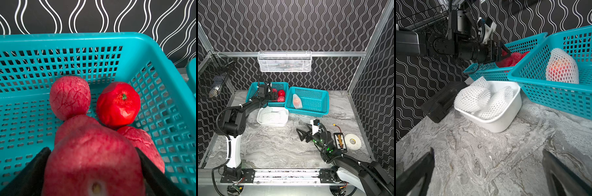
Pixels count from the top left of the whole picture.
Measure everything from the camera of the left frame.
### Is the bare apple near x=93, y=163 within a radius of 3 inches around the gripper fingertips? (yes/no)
Yes

